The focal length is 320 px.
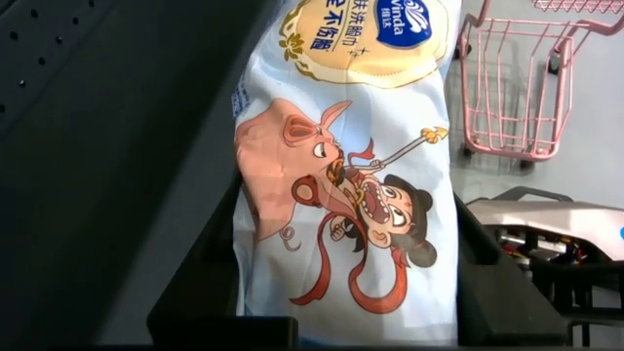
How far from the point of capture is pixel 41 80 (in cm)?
26.3

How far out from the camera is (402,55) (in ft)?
0.341

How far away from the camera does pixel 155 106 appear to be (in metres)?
0.243

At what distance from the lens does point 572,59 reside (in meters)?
1.332

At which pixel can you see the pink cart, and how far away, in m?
[517,78], 1.321 m

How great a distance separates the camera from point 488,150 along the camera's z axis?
3.870ft

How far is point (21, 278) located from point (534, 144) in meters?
1.417

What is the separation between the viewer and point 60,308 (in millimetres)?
188

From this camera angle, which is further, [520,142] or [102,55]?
[520,142]

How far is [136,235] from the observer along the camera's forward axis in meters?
0.202

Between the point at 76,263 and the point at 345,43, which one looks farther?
the point at 76,263

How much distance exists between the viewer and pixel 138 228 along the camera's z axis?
20.3 cm

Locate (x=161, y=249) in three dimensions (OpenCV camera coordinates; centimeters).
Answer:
(-9.1, 4.1, 19.3)

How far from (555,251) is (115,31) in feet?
3.560

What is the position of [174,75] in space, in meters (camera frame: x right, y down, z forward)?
(-0.110, -0.085, 0.254)

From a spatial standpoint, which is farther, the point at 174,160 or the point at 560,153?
the point at 560,153

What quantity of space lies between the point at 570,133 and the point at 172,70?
4.781ft

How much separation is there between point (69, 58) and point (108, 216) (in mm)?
164

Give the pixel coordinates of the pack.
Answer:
(350, 196)
